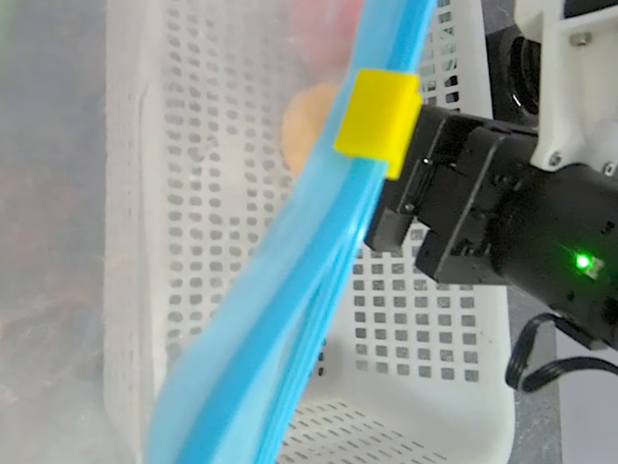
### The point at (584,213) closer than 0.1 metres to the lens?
no

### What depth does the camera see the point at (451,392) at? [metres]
0.419 metres

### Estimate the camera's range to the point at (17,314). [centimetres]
28.1 centimetres

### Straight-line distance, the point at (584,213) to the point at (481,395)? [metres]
0.196 metres

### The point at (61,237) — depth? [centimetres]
30.1 centimetres

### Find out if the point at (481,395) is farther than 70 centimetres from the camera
no

